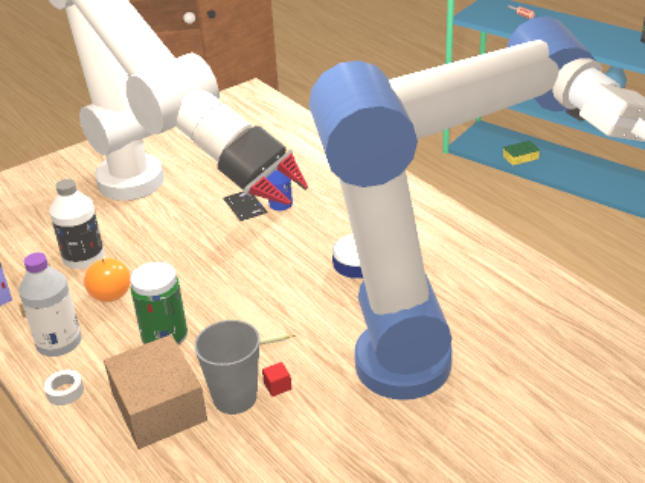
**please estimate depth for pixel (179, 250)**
159 centimetres.

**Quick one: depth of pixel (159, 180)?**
173 centimetres.

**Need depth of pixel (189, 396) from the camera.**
124 centimetres.

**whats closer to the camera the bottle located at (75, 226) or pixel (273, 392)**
Pixel (273, 392).

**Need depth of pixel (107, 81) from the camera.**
160 centimetres.

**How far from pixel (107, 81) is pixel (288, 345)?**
58 centimetres.

